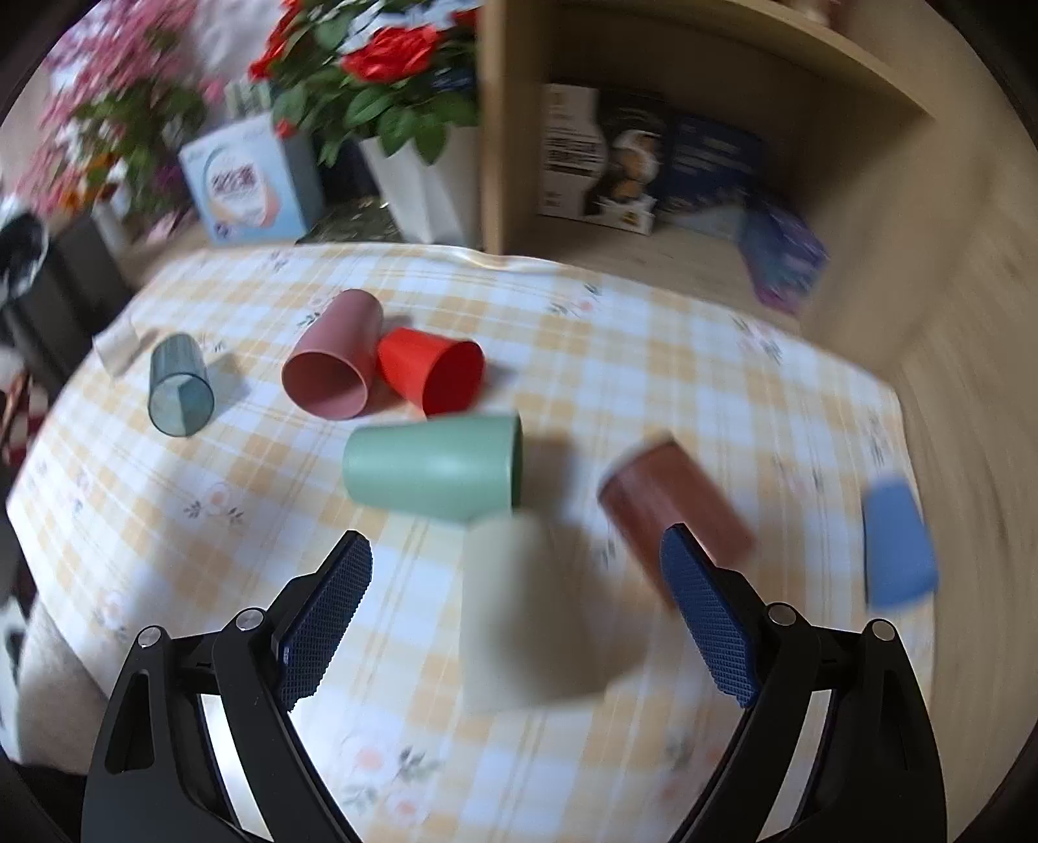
### Which lies at the greater depth: the beige cup at 527,653 or the red cup at 438,373?
The red cup.

### What would you say the width of the red cup at 438,373 is? Round it. Say it as you would aloud.
Five centimetres.

### Along its longest axis, how long is the red cup at 438,373? Round it. Say it as you would aloud.
Eight centimetres.

### how far away is the pink cup at 329,370 from the camera in this shot
Round it. Say it as you would aloud.
Thirty-one centimetres.

